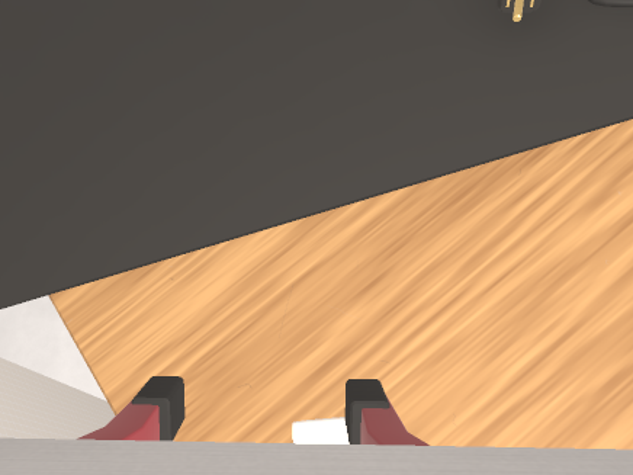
To be aimed dead at pixel (262, 23), I should move in my camera view up.
In the plane normal to the approach direction, the tool must move to align with pixel (548, 154) by 0.141 meters to the right and 0.072 meters up.
Looking down the gripper's axis, the fingertips are behind pixel (262, 23) by 0.272 meters.
Distance from the fingertips to pixel (426, 320): 0.150 meters.
The lateral shift required before the jaws line up with pixel (262, 23) is 0.021 meters to the left.
